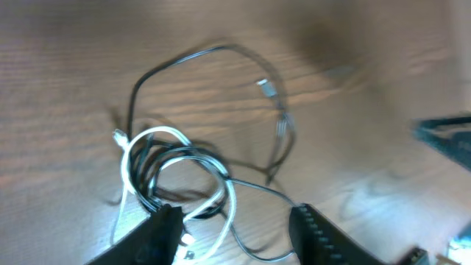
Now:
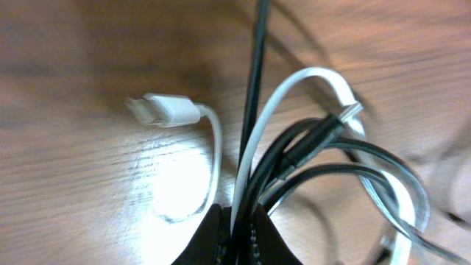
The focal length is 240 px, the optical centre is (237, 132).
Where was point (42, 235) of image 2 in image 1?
[86, 225]
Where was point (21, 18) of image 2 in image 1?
[91, 132]
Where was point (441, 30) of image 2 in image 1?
[248, 114]
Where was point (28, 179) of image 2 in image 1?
[84, 195]
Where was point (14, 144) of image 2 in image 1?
[81, 179]
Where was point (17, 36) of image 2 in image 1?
[89, 138]
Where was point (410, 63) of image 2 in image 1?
[240, 128]
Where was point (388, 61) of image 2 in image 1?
[230, 128]
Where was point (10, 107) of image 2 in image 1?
[82, 164]
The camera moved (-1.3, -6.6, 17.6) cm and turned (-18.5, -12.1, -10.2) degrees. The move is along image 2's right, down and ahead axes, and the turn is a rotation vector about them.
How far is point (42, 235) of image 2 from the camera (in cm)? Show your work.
Match in image 1: (86, 225)
Lens distortion: small
Without the rotation = (86, 225) rotated by (18.5, 12.1, 10.2) degrees = (149, 119)
Disparity in y = 119 - 235 = -116 px
Pixels from centre = 119 - 132 = -13 px
Depth = (focal length * move down - pixels from centre * move ahead) / disparity = (240 * (-6.6) - (-13) * 17.6) / (-116) = (-1584 - (-228.8)) / (-116) = -1355.2 / (-116) = 11.7 cm
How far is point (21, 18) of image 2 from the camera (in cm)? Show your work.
Match in image 1: (91, 132)
Lens distortion: small
Without the rotation = (91, 132) rotated by (18.5, 12.1, 10.2) degrees = (155, 34)
Disparity in x = 155 - 21 = 134 px
Pixels from centre = 155 - 237 = -82 px
Depth = (focal length * move right - pixels from centre * move ahead) / disparity = (240 * (-1.3) - (-82) * 17.6) / 134 = (-312 - (-1443.2)) / 134 = 1131.2 / 134 = 8.4 cm
